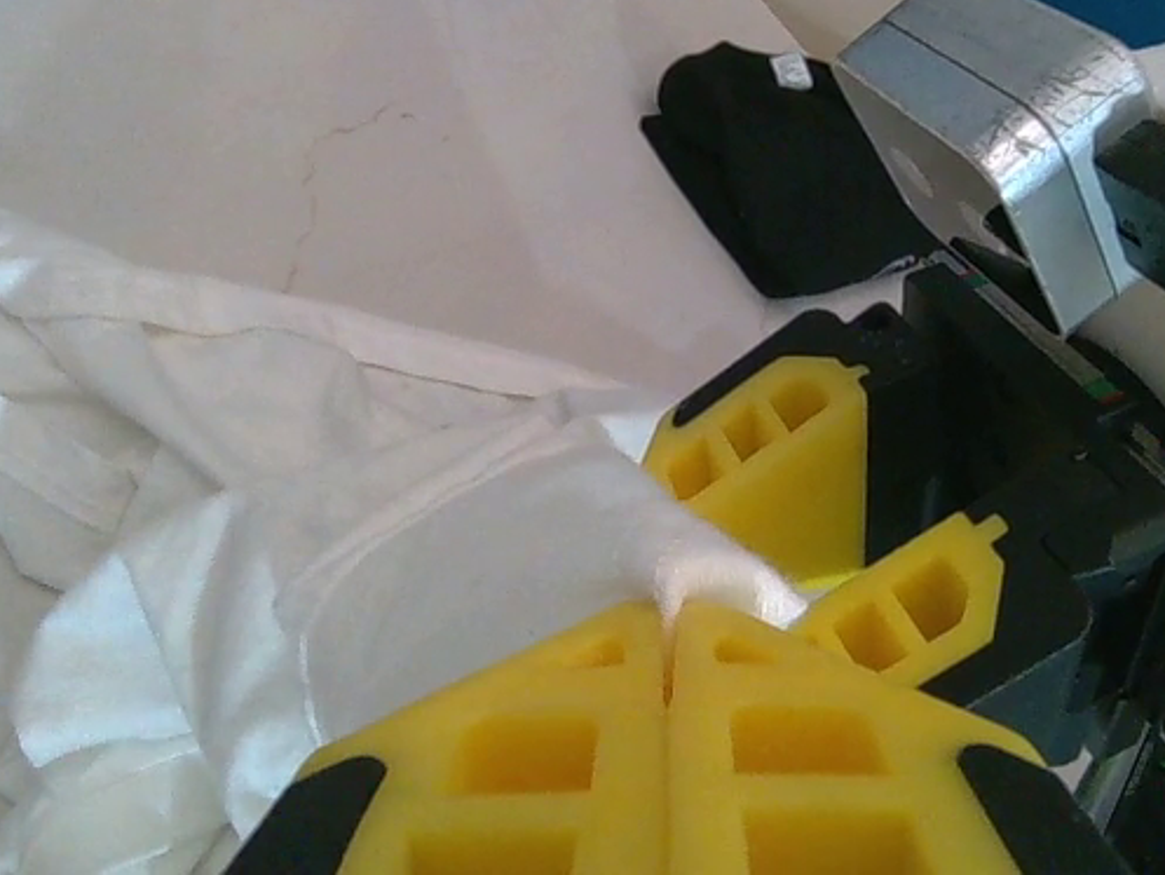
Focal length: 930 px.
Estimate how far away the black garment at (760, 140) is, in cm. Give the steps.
Actual size ≈ 17.7 cm
Edge pixels: (707, 52), (846, 283)
Apparent size = √((846 − 707)² + (283 − 52)²) = 270 px
Distance = focal length × actual size / apparent size = 930 × 17.7 / 270 = 61.0 cm
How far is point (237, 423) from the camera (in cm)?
32.6
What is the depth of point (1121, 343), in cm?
16.2
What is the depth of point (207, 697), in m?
0.224
